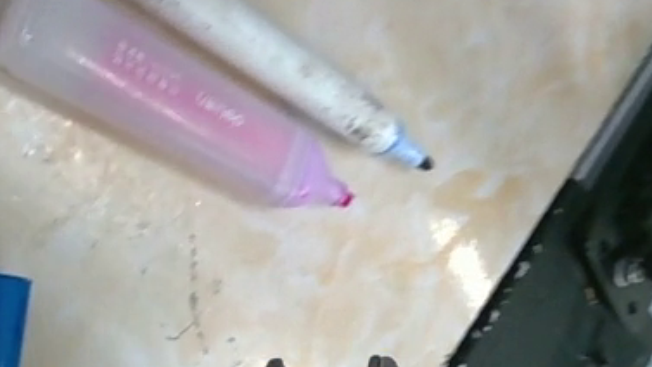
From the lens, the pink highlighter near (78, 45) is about 15.5 centimetres away.
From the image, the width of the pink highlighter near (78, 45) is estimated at 2.3 centimetres.
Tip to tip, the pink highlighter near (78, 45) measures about 10.1 centimetres.
